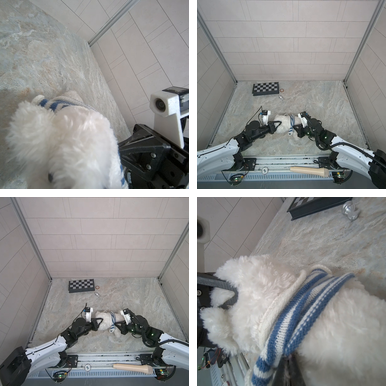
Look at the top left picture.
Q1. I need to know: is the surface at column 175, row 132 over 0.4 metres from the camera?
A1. no

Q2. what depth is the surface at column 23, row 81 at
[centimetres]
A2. 24.3 centimetres

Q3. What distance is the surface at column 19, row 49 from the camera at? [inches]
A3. 10.9 inches

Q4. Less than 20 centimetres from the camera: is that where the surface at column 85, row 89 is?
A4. no

